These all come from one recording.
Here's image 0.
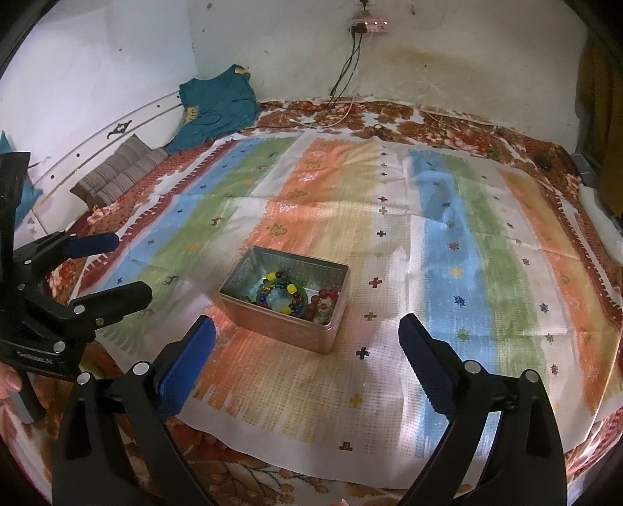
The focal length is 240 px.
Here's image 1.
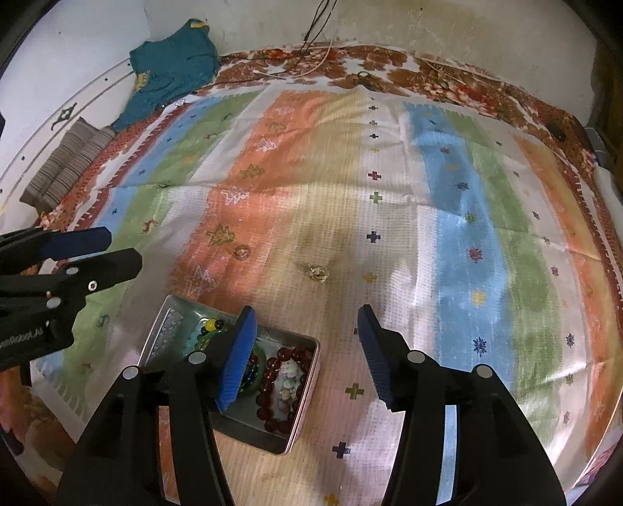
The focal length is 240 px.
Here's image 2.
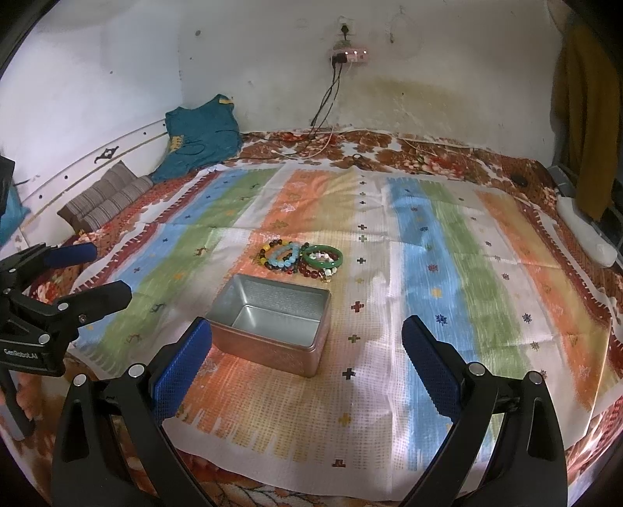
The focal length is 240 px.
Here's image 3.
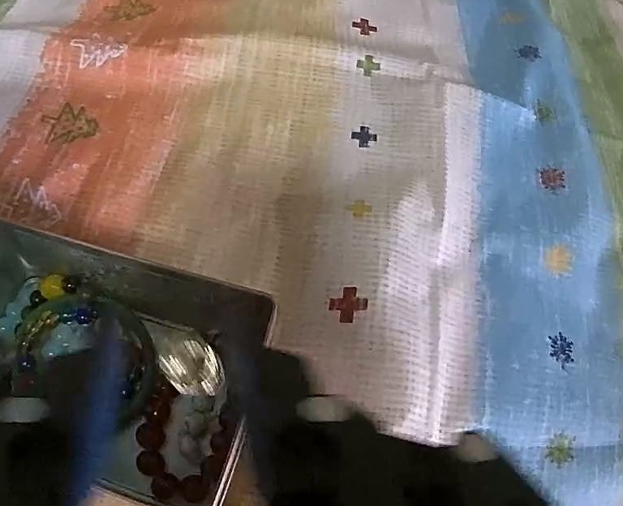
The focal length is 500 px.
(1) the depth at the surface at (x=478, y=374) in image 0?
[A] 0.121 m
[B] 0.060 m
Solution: B
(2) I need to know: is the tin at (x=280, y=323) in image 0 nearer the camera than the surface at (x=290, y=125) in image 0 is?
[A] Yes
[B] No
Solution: A
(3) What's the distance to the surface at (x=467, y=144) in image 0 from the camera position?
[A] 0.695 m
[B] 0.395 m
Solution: A
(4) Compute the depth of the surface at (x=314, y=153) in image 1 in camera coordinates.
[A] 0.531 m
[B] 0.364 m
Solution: B
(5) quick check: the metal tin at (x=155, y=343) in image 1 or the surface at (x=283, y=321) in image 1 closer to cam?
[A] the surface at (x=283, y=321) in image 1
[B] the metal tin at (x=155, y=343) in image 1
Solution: B
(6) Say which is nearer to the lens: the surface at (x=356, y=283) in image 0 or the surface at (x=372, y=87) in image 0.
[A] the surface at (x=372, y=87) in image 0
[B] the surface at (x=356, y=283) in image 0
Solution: B
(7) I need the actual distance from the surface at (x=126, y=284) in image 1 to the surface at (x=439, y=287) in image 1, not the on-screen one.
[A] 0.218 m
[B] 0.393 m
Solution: B
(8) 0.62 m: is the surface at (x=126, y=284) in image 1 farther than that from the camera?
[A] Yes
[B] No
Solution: B
